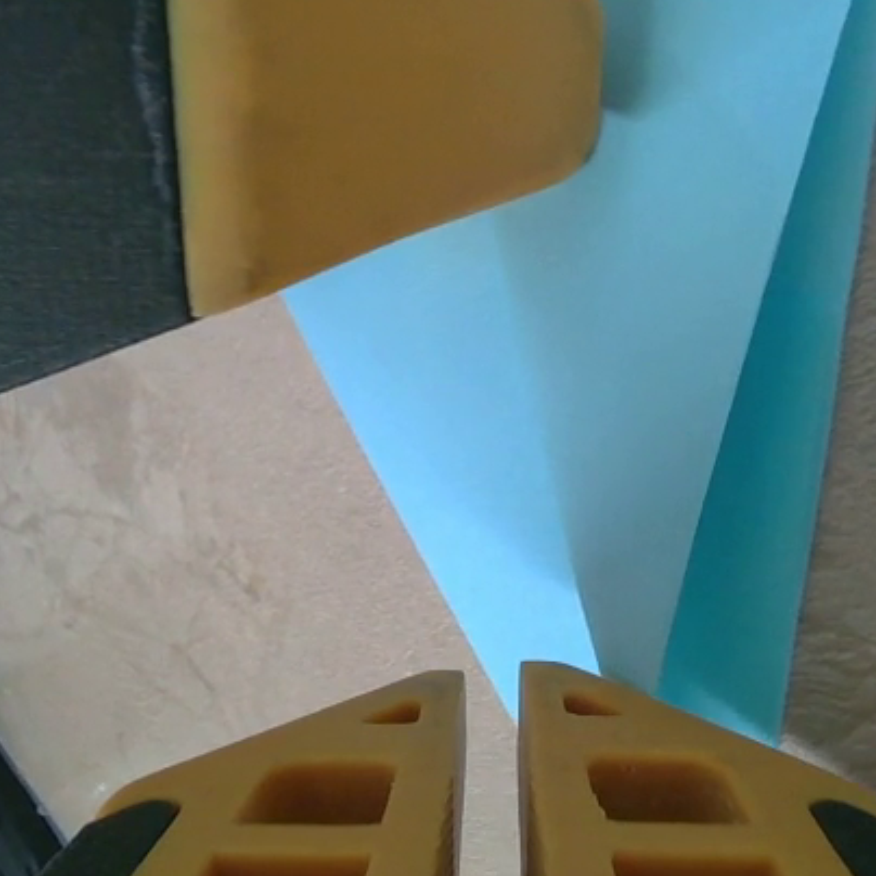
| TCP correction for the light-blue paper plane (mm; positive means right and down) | 10, -30 |
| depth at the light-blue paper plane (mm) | 100 |
